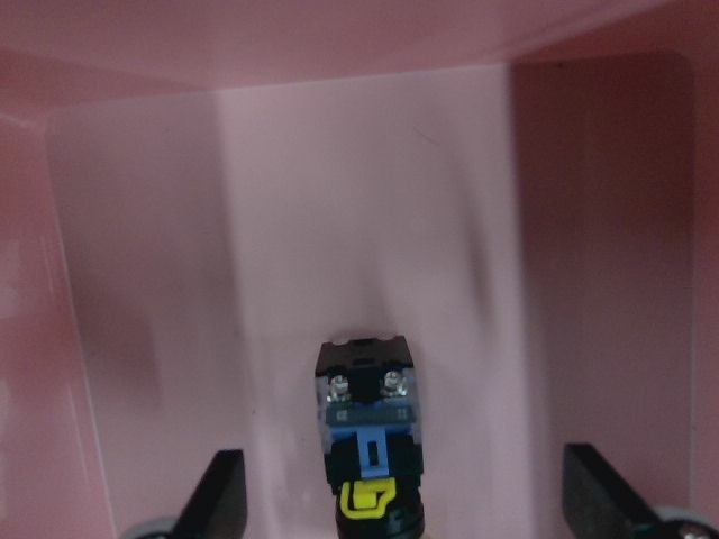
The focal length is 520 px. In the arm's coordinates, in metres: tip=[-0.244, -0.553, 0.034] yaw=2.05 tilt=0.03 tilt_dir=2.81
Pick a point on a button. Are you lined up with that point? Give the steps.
Button: at (365, 432)
Spot straight below the gripper: (400, 459)
Offset right in the picture ≈ -0.010 m
Offset up in the picture ≈ 0.011 m
Picture right, in the arm's axes = (cos(yaw), sin(yaw)) = (cos(2.05), sin(2.05)) = (-0.461, 0.887)
Picture up, in the arm's axes = (-sin(yaw), cos(yaw)) = (-0.887, -0.461)
Move = offset right × picture right + offset up × picture up = -0.010 × (-0.461, 0.887) + 0.011 × (-0.887, -0.461) = (-0.005, -0.014) m
New position = tip + move = (-0.244, -0.553) + (-0.005, -0.014) = (-0.249, -0.567) m
Length of the move = √((-0.005)² + (-0.014)²) = 0.015 m
Lined up (within 0.02 m)? 0.015 < 0.02, so yes
